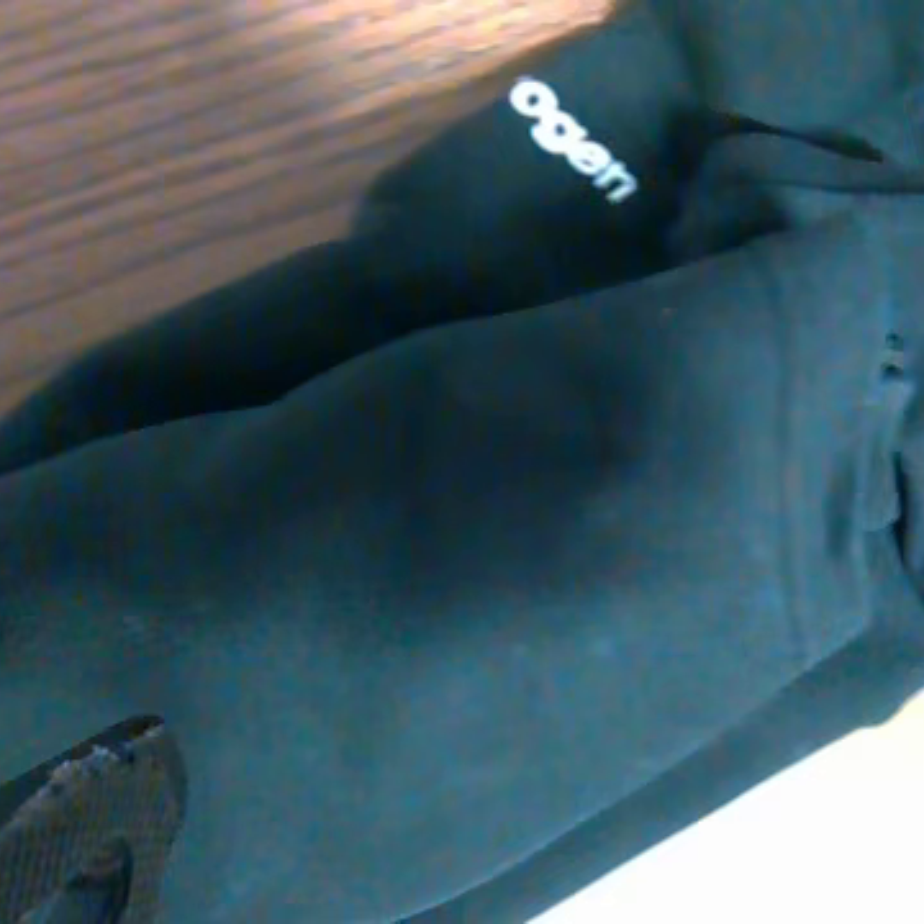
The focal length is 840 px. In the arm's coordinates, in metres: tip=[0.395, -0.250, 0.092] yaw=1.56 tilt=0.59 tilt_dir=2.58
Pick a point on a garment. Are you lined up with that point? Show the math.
Garment: at (737, 419)
Spot straight below the gripper: (479, 671)
Error right in the image ≈ 0.048 m
Error up in the image ≈ 0.045 m
Image right, in the arm's axes = (cos(yaw), sin(yaw)) = (cos(1.56), sin(1.56)) = (0.011, 1.000)
Image up, in the arm's axes = (-sin(yaw), cos(yaw)) = (-1.000, 0.011)
Move = error right × image right + error up × image up = 0.048 × (0.011, 1.000) + 0.045 × (-1.000, 0.011) = (-0.044, 0.048) m
Target = tip + move = (0.395, -0.250) + (-0.044, 0.048) = (0.351, -0.202) m
Distance to move = √((-0.044)² + 0.048²) = 0.065 m
Lined up (within 0.02 m)? 0.065 ≥ 0.02, so no
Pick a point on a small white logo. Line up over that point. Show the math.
Small white logo: at (560, 137)
Spot straight below the gripper: (479, 671)
Error right in the image ≈ 0.023 m
Error up in the image ≈ 0.108 m
Image right, in the arm's axes = (cos(yaw), sin(yaw)) = (cos(1.56), sin(1.56)) = (0.011, 1.000)
Image up, in the arm's axes = (-sin(yaw), cos(yaw)) = (-1.000, 0.011)
Move = error right × image right + error up × image up = 0.023 × (0.011, 1.000) + 0.108 × (-1.000, 0.011) = (-0.108, 0.024) m
Target = tip + move = (0.395, -0.250) + (-0.108, 0.024) = (0.287, -0.226) m
Distance to move = √((-0.108)² + 0.024²) = 0.111 m
Lined up before moving (within 0.02 m)? 0.111 ≥ 0.02, so no
